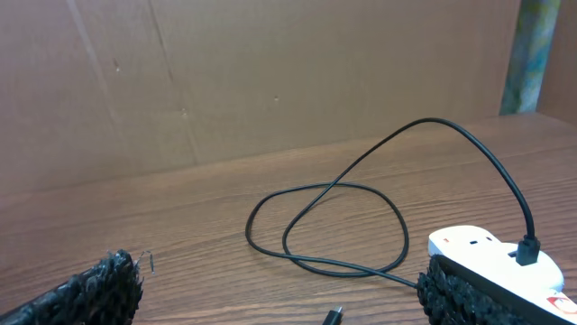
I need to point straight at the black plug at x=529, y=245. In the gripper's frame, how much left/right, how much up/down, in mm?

To center the black plug at x=529, y=245 on the tool axis, the gripper moves 124 millimetres to the right and 29 millimetres down.

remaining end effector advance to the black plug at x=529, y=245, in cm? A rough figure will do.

5 centimetres.

